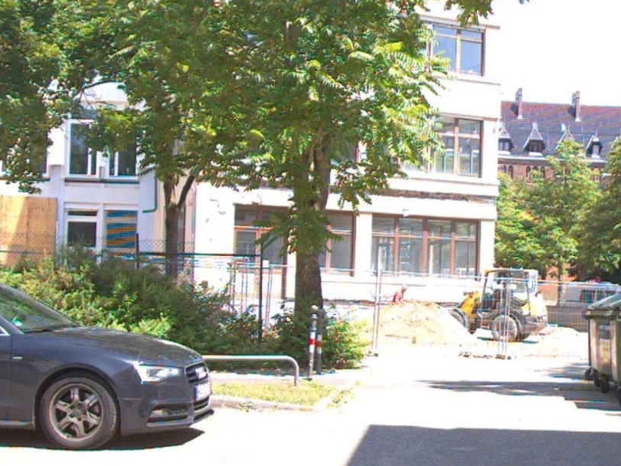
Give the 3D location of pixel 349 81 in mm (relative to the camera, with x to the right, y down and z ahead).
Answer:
(641, -2322, 20078)

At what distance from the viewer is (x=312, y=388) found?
651 inches

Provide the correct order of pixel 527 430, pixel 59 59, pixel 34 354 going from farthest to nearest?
pixel 59 59, pixel 527 430, pixel 34 354

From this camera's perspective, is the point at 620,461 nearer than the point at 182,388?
Yes

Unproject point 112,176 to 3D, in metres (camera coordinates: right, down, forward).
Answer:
(-8.38, -2.27, 54.61)

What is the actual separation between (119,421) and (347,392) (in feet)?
20.7

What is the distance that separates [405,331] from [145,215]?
56.5 feet

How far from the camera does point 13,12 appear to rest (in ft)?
70.5

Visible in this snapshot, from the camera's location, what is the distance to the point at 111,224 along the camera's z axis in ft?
179

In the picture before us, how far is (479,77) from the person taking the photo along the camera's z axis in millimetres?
53164

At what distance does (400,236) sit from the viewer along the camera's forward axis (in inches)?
2047

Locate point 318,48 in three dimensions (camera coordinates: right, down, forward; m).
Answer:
(0.14, -2.78, 19.84)

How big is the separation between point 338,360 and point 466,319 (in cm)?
2237

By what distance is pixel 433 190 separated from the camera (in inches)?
2055

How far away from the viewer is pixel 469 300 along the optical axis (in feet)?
145

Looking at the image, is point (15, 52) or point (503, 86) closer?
point (15, 52)

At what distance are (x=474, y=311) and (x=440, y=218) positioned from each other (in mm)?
9190

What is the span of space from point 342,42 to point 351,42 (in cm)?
19

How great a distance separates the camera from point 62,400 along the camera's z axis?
10924mm

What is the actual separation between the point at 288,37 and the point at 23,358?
40.0ft

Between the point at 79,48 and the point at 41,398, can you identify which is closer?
the point at 41,398

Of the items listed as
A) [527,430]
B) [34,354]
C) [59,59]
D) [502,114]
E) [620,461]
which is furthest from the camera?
[502,114]

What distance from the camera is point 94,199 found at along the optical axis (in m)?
54.7
